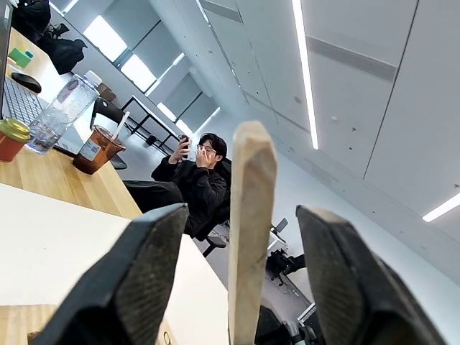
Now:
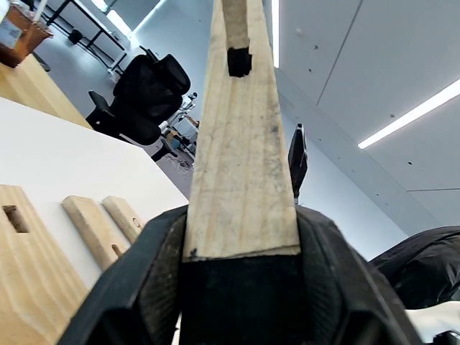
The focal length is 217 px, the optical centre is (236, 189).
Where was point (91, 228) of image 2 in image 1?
out of view
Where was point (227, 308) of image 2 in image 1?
moved
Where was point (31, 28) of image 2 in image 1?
[108, 144]
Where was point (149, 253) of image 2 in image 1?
on the gripper
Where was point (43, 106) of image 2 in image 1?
[107, 205]
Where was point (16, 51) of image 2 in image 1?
[95, 161]
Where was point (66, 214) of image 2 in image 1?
hidden
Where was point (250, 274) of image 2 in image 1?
moved
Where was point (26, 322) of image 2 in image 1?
out of view
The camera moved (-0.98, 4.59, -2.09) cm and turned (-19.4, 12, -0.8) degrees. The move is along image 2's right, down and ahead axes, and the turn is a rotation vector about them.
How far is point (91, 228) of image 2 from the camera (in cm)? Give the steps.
Match in image 1: out of view, so can't triangulate
Depth by eye ≈ 29.1 cm
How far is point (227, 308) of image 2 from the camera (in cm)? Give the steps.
Match in image 1: it moved, so can't triangulate
Depth by eye ≈ 7.0 cm
